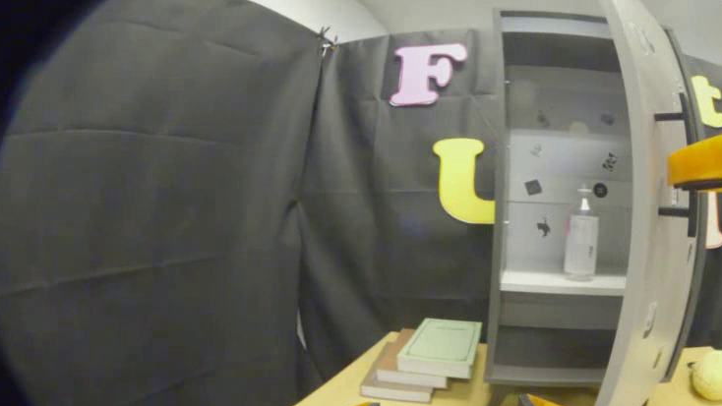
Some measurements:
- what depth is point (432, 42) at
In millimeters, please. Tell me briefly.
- The depth of point (432, 42) is 1141 millimeters.
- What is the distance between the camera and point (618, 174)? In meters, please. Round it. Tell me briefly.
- From where the picture was taken, point (618, 174) is about 0.61 meters away.
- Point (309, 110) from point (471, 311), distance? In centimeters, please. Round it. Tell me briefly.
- The distance separating point (309, 110) and point (471, 311) is roughly 109 centimeters.
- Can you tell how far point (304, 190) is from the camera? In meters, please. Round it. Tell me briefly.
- The camera is separated from point (304, 190) by 1.23 meters.
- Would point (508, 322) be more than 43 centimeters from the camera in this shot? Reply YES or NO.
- YES
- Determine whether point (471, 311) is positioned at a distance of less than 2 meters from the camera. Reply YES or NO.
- YES
